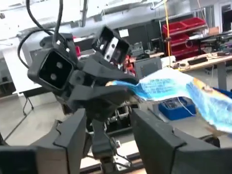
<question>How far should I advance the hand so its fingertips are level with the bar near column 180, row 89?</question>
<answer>Along the tool axis, the bar near column 180, row 89 sits beyond the tool tip by 3.2 centimeters.</answer>
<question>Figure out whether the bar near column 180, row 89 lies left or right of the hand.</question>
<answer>To line up with the bar near column 180, row 89, the gripper must shift right.</answer>
